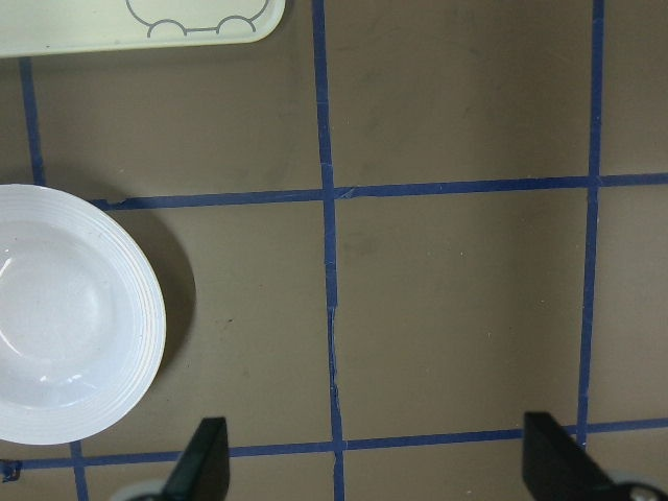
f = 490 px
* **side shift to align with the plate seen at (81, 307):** Left by 23.6 centimetres
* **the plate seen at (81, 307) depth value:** 42.6 centimetres
